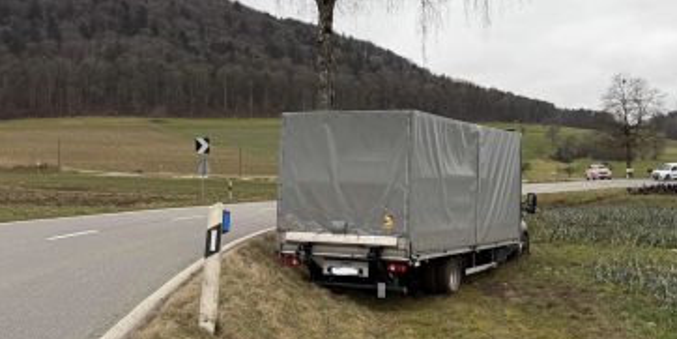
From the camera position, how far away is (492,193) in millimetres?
16219

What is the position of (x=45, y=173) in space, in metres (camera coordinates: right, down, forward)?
(-19.35, 0.24, 59.68)

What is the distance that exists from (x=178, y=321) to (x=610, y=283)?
913cm

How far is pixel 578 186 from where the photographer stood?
2105 inches

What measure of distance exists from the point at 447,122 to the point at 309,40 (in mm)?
6303

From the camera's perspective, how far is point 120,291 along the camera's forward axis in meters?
10.1

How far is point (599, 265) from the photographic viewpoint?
1674 cm

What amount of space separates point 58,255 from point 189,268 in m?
2.42

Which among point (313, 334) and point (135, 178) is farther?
point (135, 178)

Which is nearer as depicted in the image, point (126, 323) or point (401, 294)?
point (126, 323)

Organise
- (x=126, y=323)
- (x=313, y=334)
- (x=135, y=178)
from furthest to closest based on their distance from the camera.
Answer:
(x=135, y=178) > (x=313, y=334) > (x=126, y=323)

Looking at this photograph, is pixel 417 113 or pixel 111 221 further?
pixel 111 221

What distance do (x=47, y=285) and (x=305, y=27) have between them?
10449 mm

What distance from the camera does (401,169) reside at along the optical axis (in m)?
12.8

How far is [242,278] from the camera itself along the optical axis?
11.2 meters

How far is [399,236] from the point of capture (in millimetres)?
12574

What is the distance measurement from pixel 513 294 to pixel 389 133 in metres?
3.65

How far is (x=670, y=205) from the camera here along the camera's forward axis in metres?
36.0

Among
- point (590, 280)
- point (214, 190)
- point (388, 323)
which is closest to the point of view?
point (388, 323)

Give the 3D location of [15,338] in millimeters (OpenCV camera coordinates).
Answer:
(-2649, 1385, 7437)

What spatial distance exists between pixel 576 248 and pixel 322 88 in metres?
7.76

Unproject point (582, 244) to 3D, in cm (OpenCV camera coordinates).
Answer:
(619, 190, 2209)

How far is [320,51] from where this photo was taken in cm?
1771
